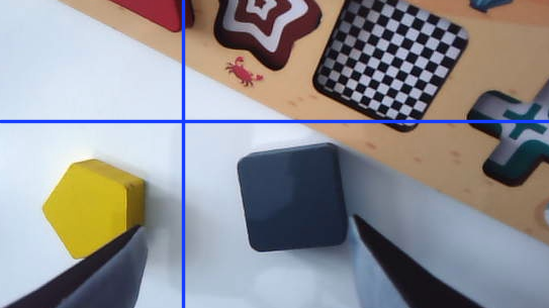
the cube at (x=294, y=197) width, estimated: 3.3 centimeters
